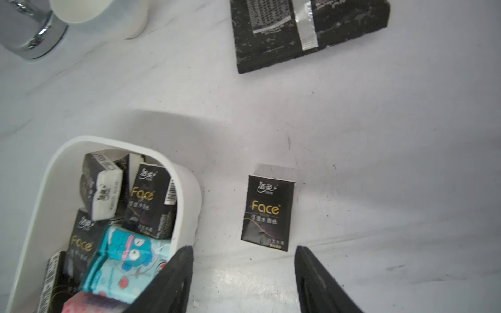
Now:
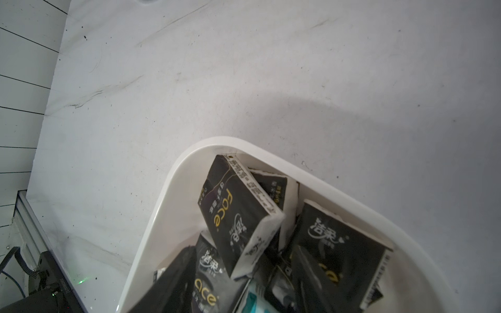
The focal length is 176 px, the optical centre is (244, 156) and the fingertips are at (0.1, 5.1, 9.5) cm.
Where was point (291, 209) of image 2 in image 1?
[135, 171]
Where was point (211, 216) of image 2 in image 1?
[83, 192]
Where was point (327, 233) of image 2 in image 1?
[149, 174]
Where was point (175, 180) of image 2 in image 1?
[52, 175]
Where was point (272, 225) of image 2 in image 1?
[111, 177]
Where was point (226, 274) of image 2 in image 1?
[96, 224]
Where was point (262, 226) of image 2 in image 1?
[102, 177]
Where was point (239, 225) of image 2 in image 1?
[89, 182]
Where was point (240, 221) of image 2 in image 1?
[93, 181]
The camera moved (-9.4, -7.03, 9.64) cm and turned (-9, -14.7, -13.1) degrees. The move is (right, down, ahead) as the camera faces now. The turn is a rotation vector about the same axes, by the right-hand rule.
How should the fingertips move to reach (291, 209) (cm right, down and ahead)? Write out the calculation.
In image 1: (135, 171)
Lens distortion: small
With the camera's turn undone = (135, 171) rotated by (9, 14.7, 13.1) degrees = (192, 126)
Parallax in x = 192 - 291 = -99 px
Pixels from centre = 192 - 244 = -52 px
Depth = (focal length * move right - pixels from centre * move ahead) / parallax = (176 * (-9.4) - (-52) * 9.64) / (-99) = (-1654.4 - (-501.28)) / (-99) = -1153.12 / (-99) = 11.6 cm
Right of the camera: about 3.1 cm
Down from the camera: about 3.2 cm
Offset = (right, down, depth) - fingertips = (3.1, 3.2, 11.6) - (0.1, 5.1, 9.5) = (3.0, -1.9, 2.1) cm
Would closing now pinch that exact spot? no
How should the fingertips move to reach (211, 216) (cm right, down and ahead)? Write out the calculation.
In image 1: (83, 192)
Lens distortion: small
With the camera's turn undone = (83, 192) rotated by (9, 14.7, 13.1) degrees = (151, 134)
Parallax in y = 134 - 216 = -82 px
Pixels from centre = 134 - 156 = -22 px
Depth = (focal length * move down - pixels from centre * move ahead) / parallax = (176 * (-7.03) - (-22) * 9.64) / (-82) = (-1237.28 - (-212.08)) / (-82) = -1025.2 / (-82) = 12.5 cm
Right of the camera: about -2.4 cm
Down from the camera: about 4.0 cm
Offset = (right, down, depth) - fingertips = (-2.4, 4.0, 12.5) - (0.1, 5.1, 9.5) = (-2.5, -1.1, 3.0) cm
Would closing now pinch that exact spot? no
